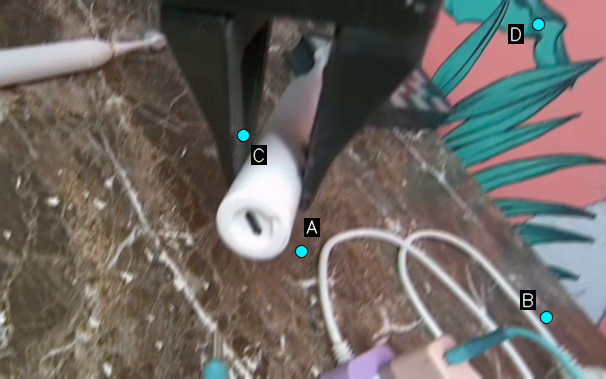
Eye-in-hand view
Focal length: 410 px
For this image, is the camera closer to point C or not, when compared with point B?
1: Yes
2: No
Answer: 1
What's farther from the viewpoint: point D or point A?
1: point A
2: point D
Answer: 2
